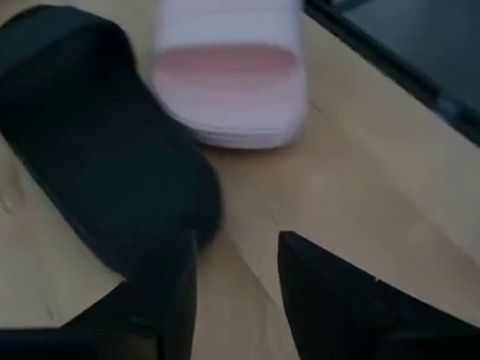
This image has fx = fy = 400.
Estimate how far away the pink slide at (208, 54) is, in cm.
24.4
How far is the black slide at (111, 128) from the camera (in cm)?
23.8
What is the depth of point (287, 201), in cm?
22.9
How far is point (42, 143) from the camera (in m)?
0.24
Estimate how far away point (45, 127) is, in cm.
24.5
